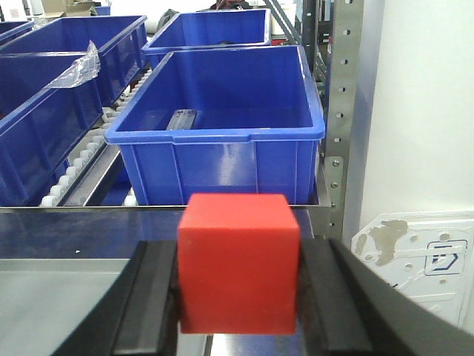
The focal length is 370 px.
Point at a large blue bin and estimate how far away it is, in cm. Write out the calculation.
Pixel: (254, 136)
Endpoints: (111, 126), (323, 124)
Span in the image = √((323 − 111)² + (126 − 124)²) = 212 px
True span ≈ 34.4 cm
Distance = focal length × true span / span in the image = 370 × 34.4 / 212 = 60.0 cm
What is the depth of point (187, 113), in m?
0.911
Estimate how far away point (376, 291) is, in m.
0.081
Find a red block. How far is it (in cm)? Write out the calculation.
Pixel: (239, 239)
Endpoints: (177, 263), (297, 264)
Span in the image = √((297 − 177)² + (264 − 263)²) = 120 px
True span ≈ 3.2 cm
Distance = focal length × true span / span in the image = 370 × 3.2 / 120 = 9.9 cm
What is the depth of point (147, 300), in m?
0.085
